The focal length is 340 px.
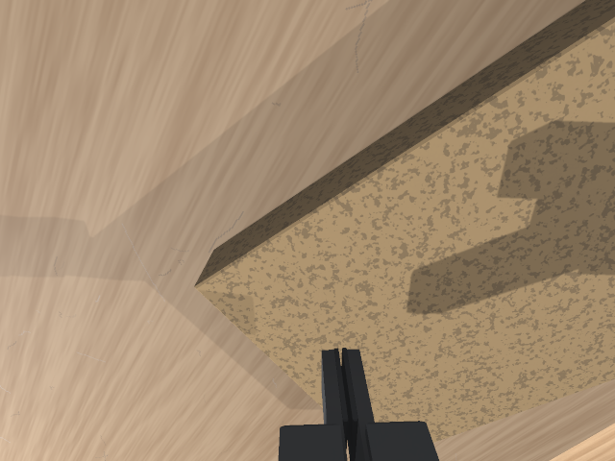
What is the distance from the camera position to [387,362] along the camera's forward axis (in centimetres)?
13.1

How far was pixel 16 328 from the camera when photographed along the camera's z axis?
6.52 inches

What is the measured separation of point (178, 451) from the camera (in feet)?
0.693

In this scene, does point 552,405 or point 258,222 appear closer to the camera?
point 258,222

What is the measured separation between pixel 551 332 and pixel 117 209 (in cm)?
17.0

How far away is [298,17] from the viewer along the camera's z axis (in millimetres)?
102

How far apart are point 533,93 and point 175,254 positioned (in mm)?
135

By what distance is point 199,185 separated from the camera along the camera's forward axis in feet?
0.420

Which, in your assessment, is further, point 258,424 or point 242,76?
point 258,424

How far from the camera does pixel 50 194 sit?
132 mm

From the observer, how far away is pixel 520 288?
11.3 cm

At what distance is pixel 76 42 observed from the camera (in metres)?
0.107

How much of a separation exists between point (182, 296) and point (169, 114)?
0.080 meters

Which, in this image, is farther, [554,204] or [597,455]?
[597,455]

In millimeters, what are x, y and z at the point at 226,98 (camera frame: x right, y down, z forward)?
(-27, -44, 113)

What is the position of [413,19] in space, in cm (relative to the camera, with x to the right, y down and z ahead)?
(3.2, -6.3, 10.1)

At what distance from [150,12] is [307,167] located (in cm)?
6.8

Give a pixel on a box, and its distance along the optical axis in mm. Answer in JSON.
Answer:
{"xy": [454, 245], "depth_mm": 106}
